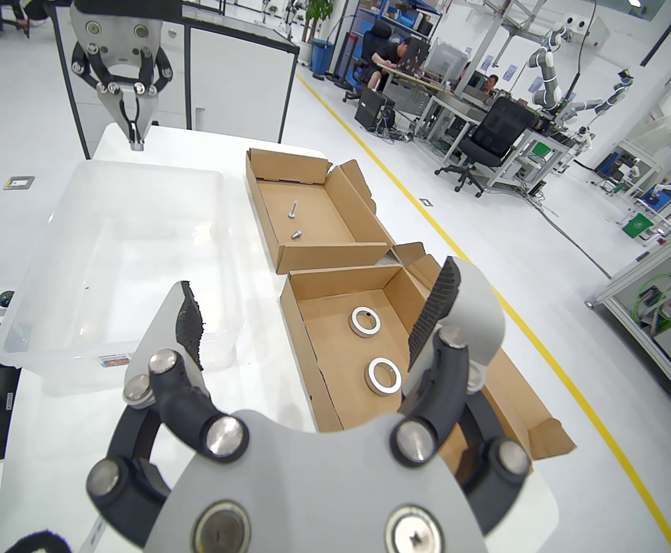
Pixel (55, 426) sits 22.5 centimetres from the camera.
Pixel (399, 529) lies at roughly 4.4 centimetres from the camera.
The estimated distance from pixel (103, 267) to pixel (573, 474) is 197.4 centimetres.
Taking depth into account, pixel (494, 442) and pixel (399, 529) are 3.6 centimetres apart.
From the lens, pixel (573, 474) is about 106.3 centimetres away.
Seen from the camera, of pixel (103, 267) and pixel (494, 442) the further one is pixel (103, 267).
